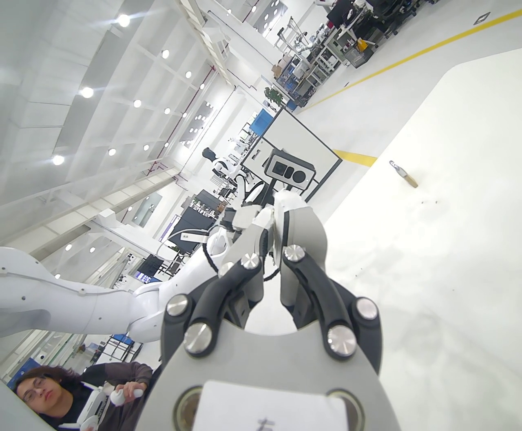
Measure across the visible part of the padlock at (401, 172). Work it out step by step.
Actual span: about 6.9 cm
Opposite edges: (390, 160), (416, 187)
Span in the image = sqrt((416 - 390)^2 + (187 - 160)^2) = 37 px
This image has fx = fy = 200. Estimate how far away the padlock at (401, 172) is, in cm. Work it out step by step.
Depth = focal length * actual span / span in the image = 200 * 6.9 / 37 = 37.3 cm
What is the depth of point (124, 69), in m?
3.268
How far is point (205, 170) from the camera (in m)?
5.664
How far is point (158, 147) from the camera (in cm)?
564.7
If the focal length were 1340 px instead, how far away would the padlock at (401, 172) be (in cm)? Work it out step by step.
Depth = focal length * actual span / span in the image = 1340 * 6.9 / 37 = 249.9 cm
